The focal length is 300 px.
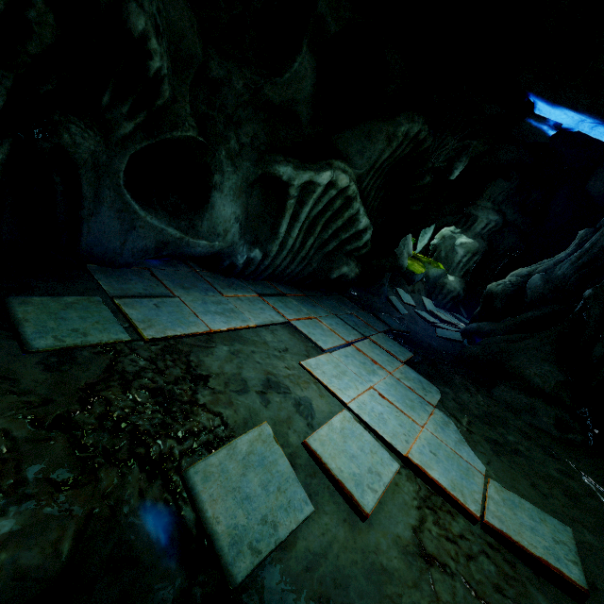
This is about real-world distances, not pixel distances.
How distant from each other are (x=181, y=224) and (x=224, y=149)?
1257mm

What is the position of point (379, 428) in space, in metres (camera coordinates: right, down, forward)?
(0.89, 1.45, 3.46)

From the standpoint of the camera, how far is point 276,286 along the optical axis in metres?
6.17

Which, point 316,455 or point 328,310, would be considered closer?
point 316,455

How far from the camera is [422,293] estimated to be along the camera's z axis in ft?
42.4

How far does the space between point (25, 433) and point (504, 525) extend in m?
3.93

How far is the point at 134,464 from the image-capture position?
200cm

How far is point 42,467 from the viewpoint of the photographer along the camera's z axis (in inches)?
68.0

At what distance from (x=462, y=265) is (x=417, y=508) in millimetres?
13188

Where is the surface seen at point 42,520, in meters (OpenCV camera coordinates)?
(-1.38, 1.16, 1.61)

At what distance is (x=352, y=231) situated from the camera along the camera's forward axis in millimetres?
5762

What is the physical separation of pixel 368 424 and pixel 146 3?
466 cm

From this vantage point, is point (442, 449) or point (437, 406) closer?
point (442, 449)

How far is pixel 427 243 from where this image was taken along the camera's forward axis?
1516cm

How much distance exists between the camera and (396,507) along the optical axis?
9.05 feet

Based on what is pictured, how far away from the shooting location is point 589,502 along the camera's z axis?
365 centimetres

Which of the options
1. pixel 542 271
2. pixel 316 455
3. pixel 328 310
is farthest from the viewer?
pixel 542 271

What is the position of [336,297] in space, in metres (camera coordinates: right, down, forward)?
(0.87, -0.11, 7.61)

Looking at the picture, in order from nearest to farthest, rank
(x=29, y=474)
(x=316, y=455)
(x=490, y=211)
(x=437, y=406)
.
1. (x=29, y=474)
2. (x=316, y=455)
3. (x=437, y=406)
4. (x=490, y=211)

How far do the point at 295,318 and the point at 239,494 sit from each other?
3154mm

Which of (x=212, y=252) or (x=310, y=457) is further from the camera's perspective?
(x=212, y=252)

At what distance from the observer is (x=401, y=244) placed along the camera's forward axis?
11.3 m

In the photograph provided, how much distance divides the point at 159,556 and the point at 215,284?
357 cm
